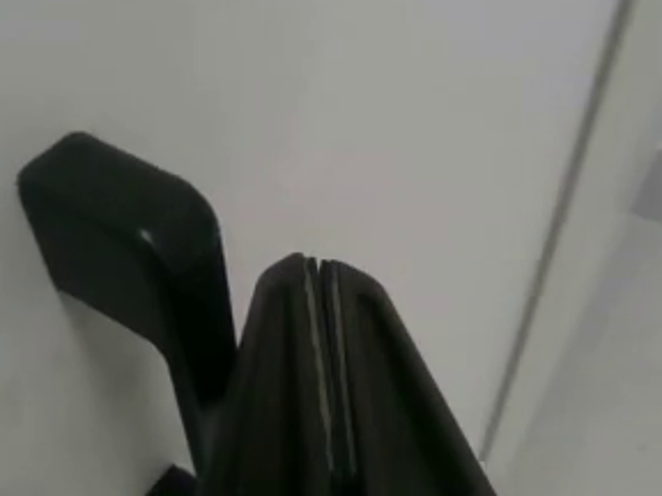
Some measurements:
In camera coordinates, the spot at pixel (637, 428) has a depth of 94.7 centimetres.
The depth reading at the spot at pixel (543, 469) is 89.6 centimetres.
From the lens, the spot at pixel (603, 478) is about 89.0 centimetres away.
